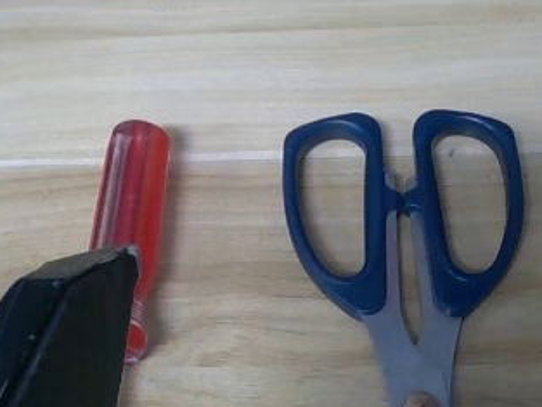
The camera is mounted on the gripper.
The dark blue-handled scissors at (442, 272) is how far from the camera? 20.8 cm.
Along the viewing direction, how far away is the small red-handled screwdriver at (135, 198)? 22.8 cm.
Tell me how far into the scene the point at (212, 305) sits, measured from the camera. 22.2 cm.
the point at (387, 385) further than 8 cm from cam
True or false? True.
